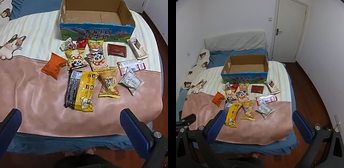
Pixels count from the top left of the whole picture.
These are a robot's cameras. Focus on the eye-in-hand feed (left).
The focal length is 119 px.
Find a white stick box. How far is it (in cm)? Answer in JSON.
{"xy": [138, 48], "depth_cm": 44.1}
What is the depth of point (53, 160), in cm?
91.6
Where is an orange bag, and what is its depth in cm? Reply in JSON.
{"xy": [54, 65], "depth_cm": 44.5}
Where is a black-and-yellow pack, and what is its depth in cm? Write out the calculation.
Location: (81, 90)
Endpoints: (78, 110), (83, 71)
Span in pixels = √((83 − 78)² + (110 − 71)²) = 39 px
Physical span ≈ 14.3 cm
Depth = focal length × physical span ÷ span in pixels = 119 × 14.3 ÷ 39 = 43.6 cm
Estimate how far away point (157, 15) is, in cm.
153.9
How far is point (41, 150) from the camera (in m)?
0.561
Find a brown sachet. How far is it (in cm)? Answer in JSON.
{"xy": [116, 49], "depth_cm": 45.9}
